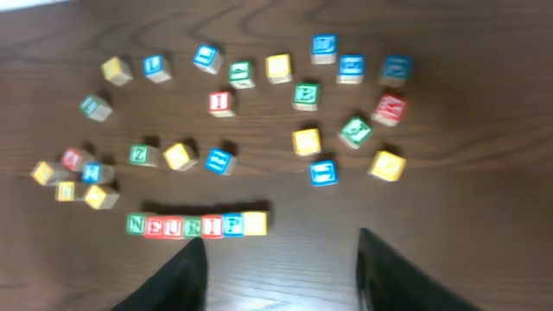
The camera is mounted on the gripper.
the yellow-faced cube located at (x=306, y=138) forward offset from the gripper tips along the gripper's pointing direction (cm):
28.5
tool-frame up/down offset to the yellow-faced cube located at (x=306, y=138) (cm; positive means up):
-6.8
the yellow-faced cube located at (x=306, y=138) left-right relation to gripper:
right
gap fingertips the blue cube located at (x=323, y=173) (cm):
28.5
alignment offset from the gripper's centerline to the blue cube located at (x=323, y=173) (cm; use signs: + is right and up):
[6.4, -10.6]
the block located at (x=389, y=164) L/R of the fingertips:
right
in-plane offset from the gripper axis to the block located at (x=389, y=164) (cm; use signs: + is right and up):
[14.6, -8.9]
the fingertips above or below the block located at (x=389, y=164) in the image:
below
